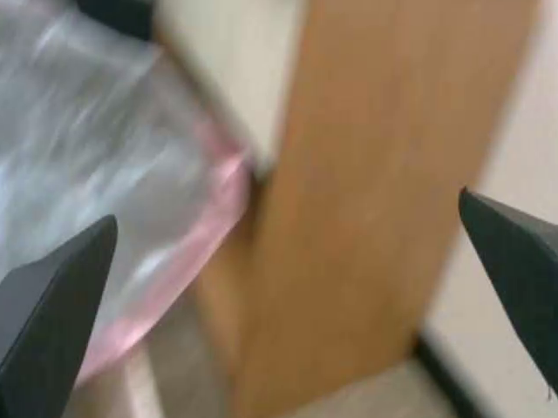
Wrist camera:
(1) Estimate the distance from the camera to the point at (204, 28).
Solution: 18.3 inches
(2) Distance of the point at (308, 20) from the lens?
Solution: 13.6 inches
(3) Tell me which of the point at (319, 30) and the point at (459, 410) sits nearer to the lens.
Solution: the point at (319, 30)
(4) From the point at (319, 30), how far is the point at (207, 364)?
Solution: 15.9 inches
(5) How far back from the lens is the point at (207, 364)?
Solution: 24.1 inches
(6) What depth would a depth sensor at the camera report for the point at (270, 281)?
Solution: 18.2 inches
(7) The point at (166, 365) — depth?
Solution: 23.4 inches
